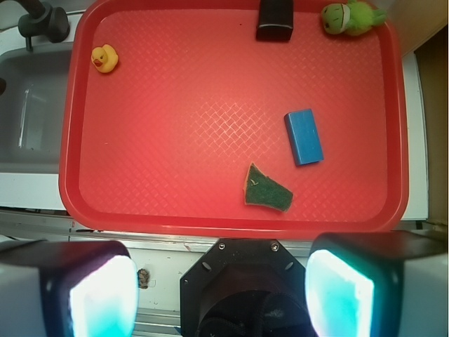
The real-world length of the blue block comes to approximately 2.5 inches.
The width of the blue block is 1.3 inches.
